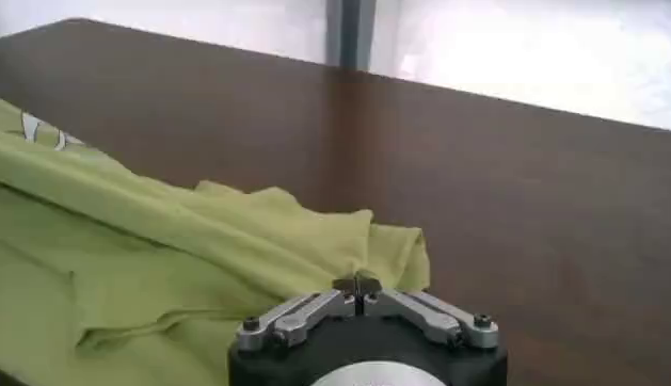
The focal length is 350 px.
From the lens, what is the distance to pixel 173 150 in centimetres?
37.7

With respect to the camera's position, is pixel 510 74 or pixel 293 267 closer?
pixel 293 267

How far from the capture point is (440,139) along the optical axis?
0.408 meters

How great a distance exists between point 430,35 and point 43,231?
2.190ft

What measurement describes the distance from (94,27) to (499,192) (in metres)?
0.796

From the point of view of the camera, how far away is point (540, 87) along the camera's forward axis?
0.652m

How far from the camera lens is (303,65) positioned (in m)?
0.570

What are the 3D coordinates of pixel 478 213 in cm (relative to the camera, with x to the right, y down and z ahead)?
(13.0, 1.9, 31.5)

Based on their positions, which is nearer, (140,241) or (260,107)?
(140,241)

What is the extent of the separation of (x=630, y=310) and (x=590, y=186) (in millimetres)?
148

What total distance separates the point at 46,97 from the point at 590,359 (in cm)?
64.3

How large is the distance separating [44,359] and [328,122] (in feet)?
1.103

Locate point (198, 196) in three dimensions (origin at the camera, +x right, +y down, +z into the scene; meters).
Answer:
(-0.116, 0.003, 0.295)

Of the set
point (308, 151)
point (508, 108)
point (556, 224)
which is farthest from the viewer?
point (508, 108)

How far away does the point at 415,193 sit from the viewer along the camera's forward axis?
333 mm

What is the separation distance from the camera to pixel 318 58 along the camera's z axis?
2.532ft

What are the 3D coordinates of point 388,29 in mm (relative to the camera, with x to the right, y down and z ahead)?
(106, -324, 692)

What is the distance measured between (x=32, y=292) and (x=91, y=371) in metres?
0.084

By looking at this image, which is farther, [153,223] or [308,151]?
[308,151]

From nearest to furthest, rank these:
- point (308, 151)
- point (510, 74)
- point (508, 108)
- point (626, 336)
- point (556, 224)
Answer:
1. point (626, 336)
2. point (556, 224)
3. point (308, 151)
4. point (508, 108)
5. point (510, 74)

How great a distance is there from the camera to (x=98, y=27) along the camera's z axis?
68.9 centimetres

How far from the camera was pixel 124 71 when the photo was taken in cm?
53.3

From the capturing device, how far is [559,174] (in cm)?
36.3
